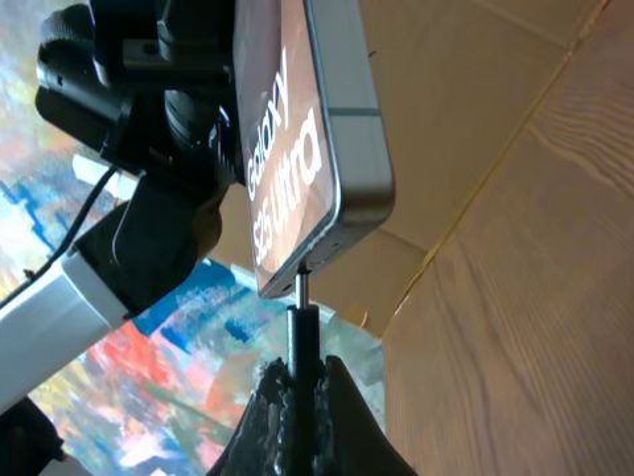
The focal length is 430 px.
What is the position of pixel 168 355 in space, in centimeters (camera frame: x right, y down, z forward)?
(-36.7, 28.9, 104.0)

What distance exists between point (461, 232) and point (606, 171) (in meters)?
0.31

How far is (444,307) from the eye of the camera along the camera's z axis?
26.62 inches

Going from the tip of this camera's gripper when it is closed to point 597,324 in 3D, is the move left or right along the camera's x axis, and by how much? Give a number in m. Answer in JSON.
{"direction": "right", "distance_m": 0.240}

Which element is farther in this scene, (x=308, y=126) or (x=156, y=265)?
(x=156, y=265)

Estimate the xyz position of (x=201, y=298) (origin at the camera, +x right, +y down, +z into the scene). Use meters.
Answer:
(-0.262, 0.136, 0.960)

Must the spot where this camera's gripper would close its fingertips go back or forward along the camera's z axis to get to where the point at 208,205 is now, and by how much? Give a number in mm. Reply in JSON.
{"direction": "forward", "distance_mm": 162}

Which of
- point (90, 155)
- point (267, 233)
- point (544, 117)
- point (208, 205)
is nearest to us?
point (267, 233)

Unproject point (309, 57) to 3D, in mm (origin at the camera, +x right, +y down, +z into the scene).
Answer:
(-1, -26, 61)

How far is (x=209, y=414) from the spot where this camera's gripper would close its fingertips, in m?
1.13

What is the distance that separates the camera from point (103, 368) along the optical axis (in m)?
1.09

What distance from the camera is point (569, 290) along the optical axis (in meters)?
0.42

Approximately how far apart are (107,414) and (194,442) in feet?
0.84

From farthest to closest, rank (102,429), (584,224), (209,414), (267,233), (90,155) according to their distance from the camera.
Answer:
(102,429)
(209,414)
(90,155)
(584,224)
(267,233)

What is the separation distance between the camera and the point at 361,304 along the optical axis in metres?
0.90

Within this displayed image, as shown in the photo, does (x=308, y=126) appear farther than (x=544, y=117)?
No

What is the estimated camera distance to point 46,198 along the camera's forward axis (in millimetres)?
907

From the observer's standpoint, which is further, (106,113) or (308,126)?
(106,113)

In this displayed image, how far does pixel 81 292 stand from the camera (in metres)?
0.24

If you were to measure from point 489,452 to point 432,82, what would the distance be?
0.53 meters

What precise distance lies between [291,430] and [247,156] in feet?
0.26

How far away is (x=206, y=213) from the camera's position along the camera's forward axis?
0.845 feet

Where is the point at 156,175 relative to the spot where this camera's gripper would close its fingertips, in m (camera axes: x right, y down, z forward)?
(-0.086, -0.070, 0.145)

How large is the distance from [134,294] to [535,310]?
397 mm

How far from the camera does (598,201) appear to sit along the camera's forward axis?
1.447 ft

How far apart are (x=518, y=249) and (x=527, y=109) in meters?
0.28

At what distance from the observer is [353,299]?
2.937 feet
